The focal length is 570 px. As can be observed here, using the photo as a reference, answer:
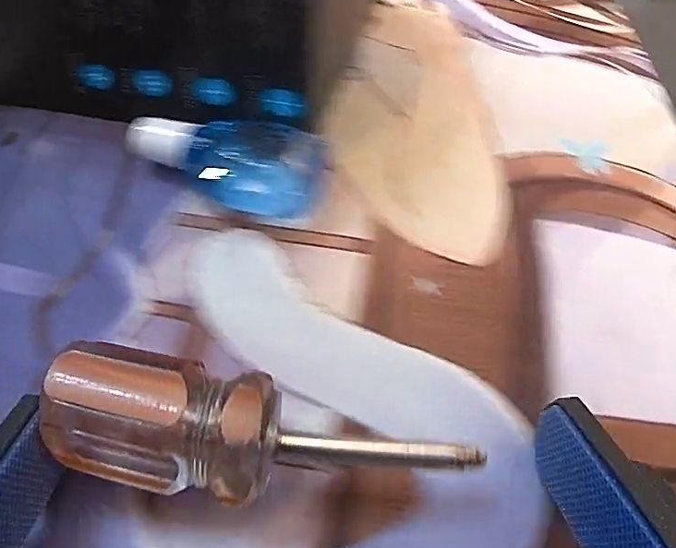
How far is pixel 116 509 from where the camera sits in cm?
10.3

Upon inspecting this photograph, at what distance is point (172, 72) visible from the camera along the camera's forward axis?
0.514ft

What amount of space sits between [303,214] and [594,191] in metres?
0.094

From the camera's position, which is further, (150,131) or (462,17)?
(462,17)

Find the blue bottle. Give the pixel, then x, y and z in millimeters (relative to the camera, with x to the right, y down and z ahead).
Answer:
[250,165], at (-23, -29, 146)

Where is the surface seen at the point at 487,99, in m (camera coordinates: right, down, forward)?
(0.055, -0.064, 0.196)

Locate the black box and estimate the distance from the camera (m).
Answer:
(140, 14), 0.142 m

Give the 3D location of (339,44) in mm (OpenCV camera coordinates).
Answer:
(1, -74, 172)

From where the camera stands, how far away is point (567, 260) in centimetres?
15.1

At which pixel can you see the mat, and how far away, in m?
[601, 307], 0.141 m

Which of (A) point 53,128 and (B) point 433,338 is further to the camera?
(A) point 53,128

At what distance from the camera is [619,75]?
0.715 feet

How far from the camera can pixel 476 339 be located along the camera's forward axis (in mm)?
134

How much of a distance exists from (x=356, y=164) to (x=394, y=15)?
10.5 cm

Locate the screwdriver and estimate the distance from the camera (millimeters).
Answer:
(186, 436), 90 millimeters

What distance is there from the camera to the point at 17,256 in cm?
14.1

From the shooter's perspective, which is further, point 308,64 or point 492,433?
point 308,64

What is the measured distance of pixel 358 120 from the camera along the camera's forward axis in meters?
0.183

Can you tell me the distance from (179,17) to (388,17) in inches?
4.70

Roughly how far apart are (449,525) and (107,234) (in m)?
0.114

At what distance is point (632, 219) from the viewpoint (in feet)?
0.535
